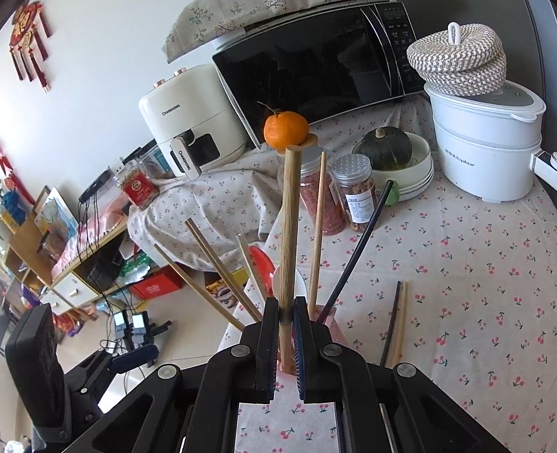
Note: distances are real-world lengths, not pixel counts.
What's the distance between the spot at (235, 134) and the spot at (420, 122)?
The distance is about 19.8 inches.

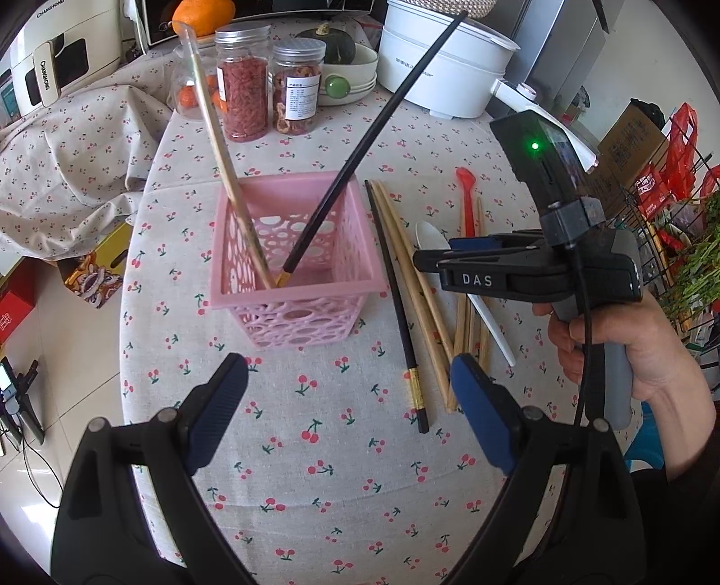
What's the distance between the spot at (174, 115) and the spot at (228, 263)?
The distance is about 14.6 inches.

